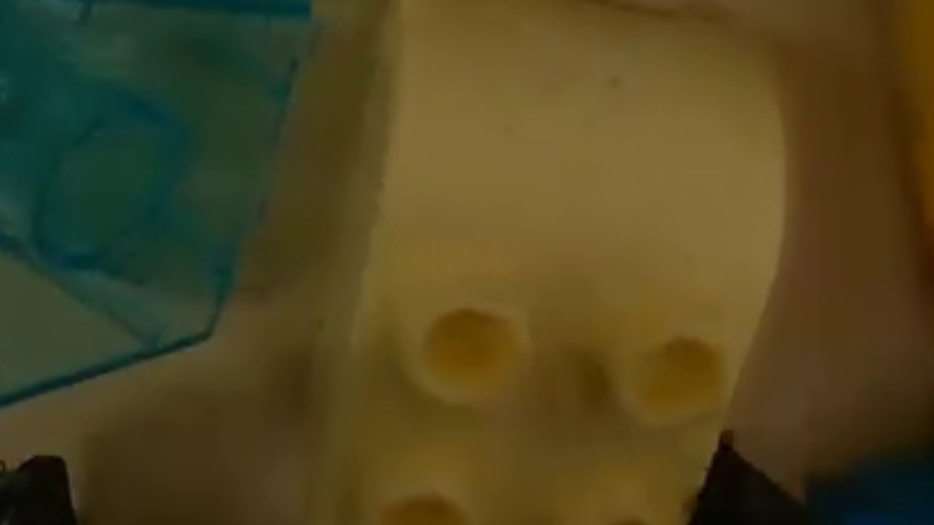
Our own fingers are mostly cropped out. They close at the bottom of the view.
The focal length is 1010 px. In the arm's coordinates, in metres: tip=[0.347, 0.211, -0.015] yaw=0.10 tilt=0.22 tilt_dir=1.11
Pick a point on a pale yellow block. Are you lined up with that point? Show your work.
Pale yellow block: at (559, 171)
Spot straight below the gripper: (367, 454)
Offset right in the picture ~ 0.013 m
Offset up in the picture ~ 0.037 m
Picture right, in the arm's axes = (cos(yaw), sin(yaw)) = (cos(0.10), sin(0.10)) = (0.995, 0.100)
Picture up, in the arm's axes = (-sin(yaw), cos(yaw)) = (-0.100, 0.995)
Move = offset right * picture right + offset up * picture up = 0.013 * (0.995, 0.100) + 0.037 * (-0.100, 0.995) = (0.009, 0.038) m
New position = tip + move = (0.347, 0.211) + (0.009, 0.038) = (0.356, 0.249) m
Distance to move = sqrt(0.009**2 + 0.038**2) = 0.039 m
Lined up (within 0.02 m)? 0.039 >= 0.02, so no
